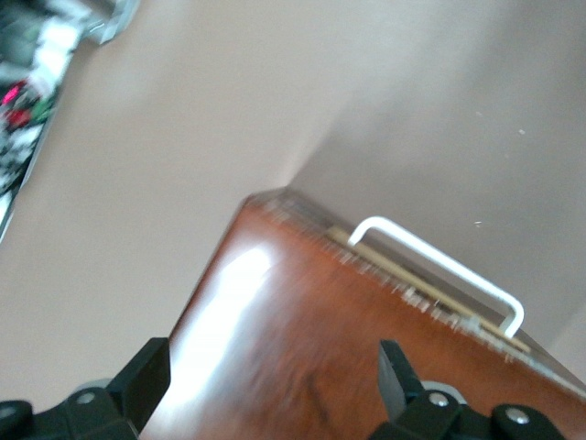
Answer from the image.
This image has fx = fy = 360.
Let me know the depth of pixel (216, 106). In millimetres, please. Return JSON.

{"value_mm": 473}

Which one is closer up, pixel (448, 347) or pixel (99, 390)? Return JSON.

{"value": "pixel (99, 390)"}

How far is pixel (239, 18) from me, looking through this camera (millimetres)? Return JSON.

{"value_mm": 451}

Give the 3D distance separating pixel (216, 106) and pixel (99, 390). In millimetres, please. Return JSON.

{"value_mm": 422}

